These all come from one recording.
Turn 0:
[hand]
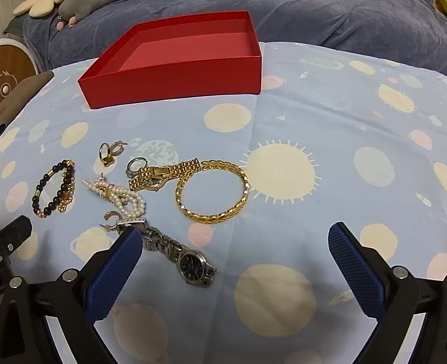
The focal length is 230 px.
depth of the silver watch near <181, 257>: 0.147 m
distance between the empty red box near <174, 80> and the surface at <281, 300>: 0.244 m
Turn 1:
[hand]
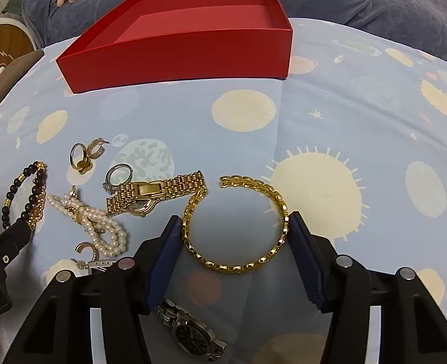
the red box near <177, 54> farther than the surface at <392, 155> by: 0.034 m
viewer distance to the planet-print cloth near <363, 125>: 0.155 m
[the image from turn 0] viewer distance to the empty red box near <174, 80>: 0.244 m
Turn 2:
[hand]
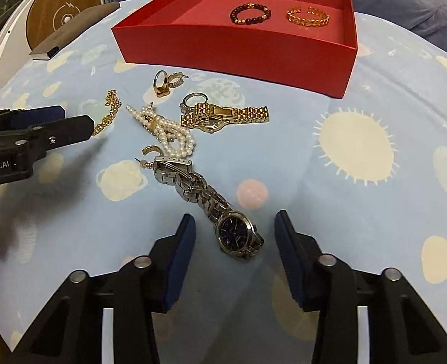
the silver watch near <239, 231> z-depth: 0.117 m
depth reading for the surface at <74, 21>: 0.357 m
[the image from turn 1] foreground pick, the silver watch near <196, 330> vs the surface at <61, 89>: the silver watch near <196, 330>
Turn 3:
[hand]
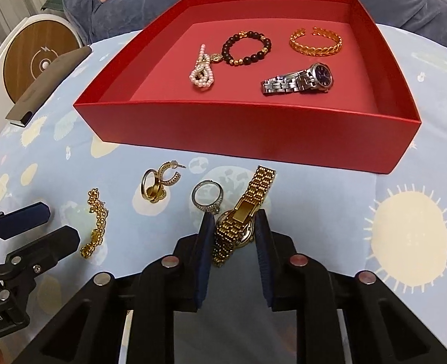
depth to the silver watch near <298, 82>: 0.167 m
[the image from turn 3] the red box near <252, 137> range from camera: 0.129 m
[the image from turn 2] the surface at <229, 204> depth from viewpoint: 0.134 m
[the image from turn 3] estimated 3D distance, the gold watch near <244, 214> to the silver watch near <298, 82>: 0.116 m
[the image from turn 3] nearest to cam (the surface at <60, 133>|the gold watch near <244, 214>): the gold watch near <244, 214>
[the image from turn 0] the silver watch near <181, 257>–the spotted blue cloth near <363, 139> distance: 0.205 m
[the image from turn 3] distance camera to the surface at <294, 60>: 0.195 m
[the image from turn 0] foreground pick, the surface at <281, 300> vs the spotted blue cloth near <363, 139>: the surface at <281, 300>
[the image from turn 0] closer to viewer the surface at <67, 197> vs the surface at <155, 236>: the surface at <155, 236>
